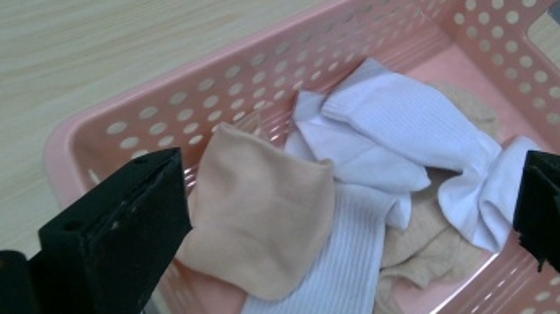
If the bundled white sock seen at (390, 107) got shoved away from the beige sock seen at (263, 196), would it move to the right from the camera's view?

yes

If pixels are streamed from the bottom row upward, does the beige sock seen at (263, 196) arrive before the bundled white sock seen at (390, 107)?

yes

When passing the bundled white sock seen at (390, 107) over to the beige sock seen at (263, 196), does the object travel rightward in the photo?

no

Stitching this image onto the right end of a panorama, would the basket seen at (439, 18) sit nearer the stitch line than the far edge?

no

